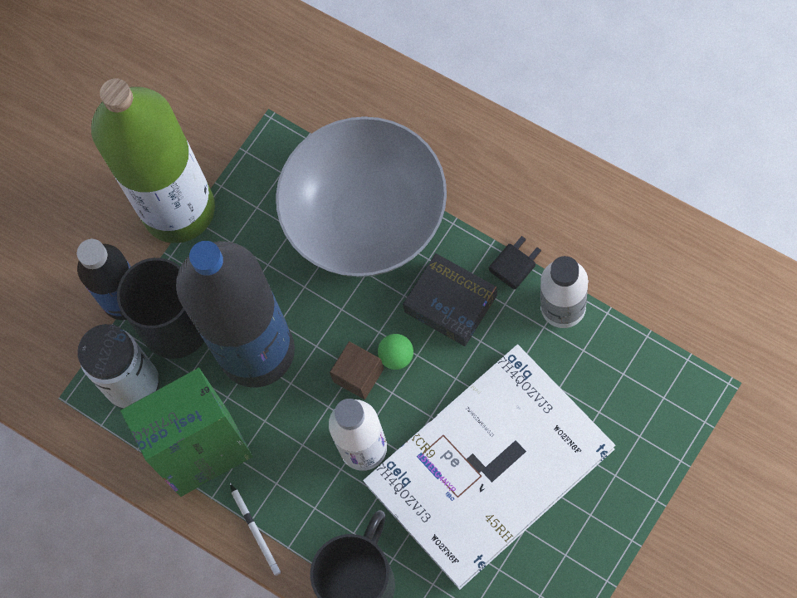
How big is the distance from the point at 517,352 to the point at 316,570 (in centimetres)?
32.8

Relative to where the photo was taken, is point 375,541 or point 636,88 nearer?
point 375,541

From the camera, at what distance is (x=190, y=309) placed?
1.678 m

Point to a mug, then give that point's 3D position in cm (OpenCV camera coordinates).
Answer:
(158, 306), at (-27.6, 0.8, 193.3)

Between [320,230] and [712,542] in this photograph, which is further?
[320,230]

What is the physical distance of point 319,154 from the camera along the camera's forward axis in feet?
6.388

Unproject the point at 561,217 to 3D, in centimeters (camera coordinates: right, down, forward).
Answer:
(18.7, -9.4, 193.5)

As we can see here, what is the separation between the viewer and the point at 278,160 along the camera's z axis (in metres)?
1.985

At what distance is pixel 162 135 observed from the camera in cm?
173.8

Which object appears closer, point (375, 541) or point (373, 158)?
point (375, 541)

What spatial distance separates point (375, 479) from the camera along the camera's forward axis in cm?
183.2

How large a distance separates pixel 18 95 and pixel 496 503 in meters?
0.768

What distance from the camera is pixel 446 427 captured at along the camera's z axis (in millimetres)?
1845

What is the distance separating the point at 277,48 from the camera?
2034 mm

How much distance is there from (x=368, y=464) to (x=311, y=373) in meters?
0.132

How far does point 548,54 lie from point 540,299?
102.2 cm

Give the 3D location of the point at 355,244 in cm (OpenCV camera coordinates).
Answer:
(-4.9, -6.3, 193.8)

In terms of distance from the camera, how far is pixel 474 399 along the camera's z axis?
1.852m
